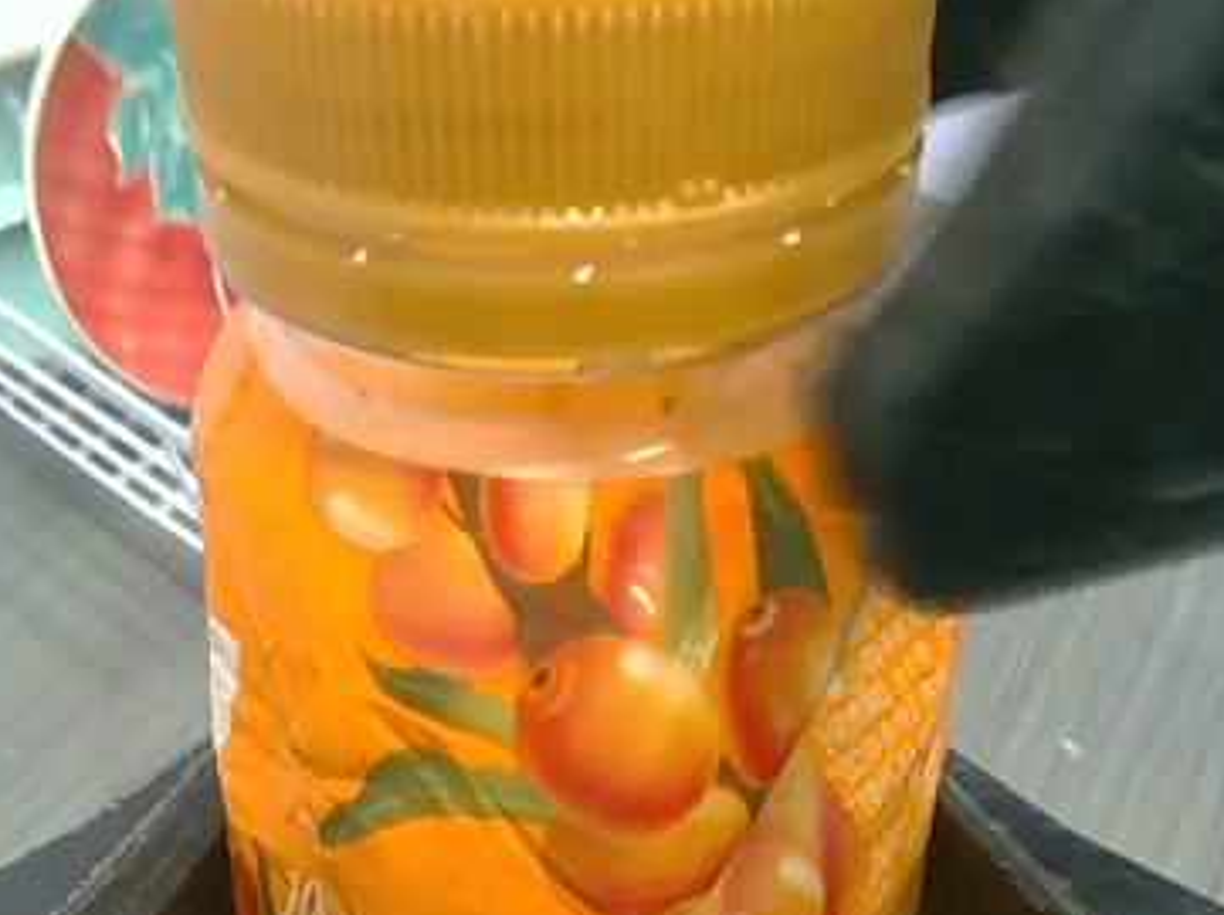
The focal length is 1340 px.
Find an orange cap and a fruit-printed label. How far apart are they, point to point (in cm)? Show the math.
Orange cap: at (554, 59), depth ≈ 5.7 cm
Fruit-printed label: at (584, 754), depth ≈ 7.6 cm
Gap across the image ≈ 3.2 cm
Depth gap = 7.6 − 5.7 = 1.9 cm
Straight-line distance = √(gap across the image² + depth gap²) = √(3.2² + 1.9²) = 3.7 cm
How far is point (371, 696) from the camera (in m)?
0.077
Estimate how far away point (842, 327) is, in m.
0.072
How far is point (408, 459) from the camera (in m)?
0.071
